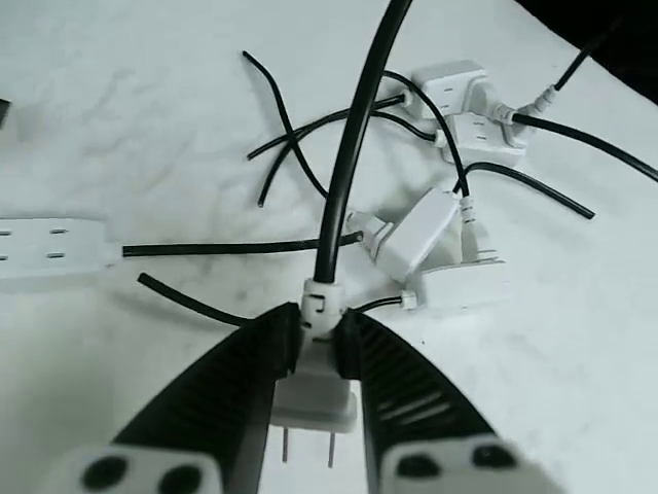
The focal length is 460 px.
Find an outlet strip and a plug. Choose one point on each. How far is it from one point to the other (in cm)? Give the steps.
Outlet strip: pixel (51, 248), depth: about 21.5 cm
Plug: pixel (311, 395), depth: about 12.8 cm
Difference in the image plane: about 13.1 cm
Depth difference = 21.5 - 12.8 = 8.7 cm
Total distance = sqrt(difference in the image plane^2 + depth difference^2) = sqrt(13.1^2 + 8.7^2) = 15.7 cm
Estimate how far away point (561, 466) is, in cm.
23.0
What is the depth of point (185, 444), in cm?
8.1
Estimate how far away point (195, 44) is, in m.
0.29
